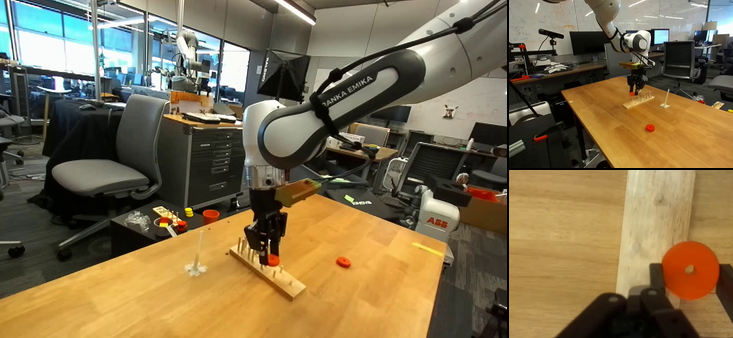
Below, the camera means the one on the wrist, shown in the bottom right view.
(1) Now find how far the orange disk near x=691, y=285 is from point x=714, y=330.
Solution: Roughly 9.0 centimetres in a straight line.
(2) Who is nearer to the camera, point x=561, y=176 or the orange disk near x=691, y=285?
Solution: The orange disk near x=691, y=285, I think.
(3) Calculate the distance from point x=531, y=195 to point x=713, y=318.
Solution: It comes to 18.9 centimetres.
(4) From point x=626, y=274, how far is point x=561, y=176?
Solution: Approximately 9.8 centimetres.
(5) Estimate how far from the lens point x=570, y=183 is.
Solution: I'd estimate 22.0 centimetres.
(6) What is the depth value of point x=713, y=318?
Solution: Around 22.4 centimetres.
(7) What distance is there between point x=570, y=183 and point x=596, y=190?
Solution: Looks like 2.3 centimetres.
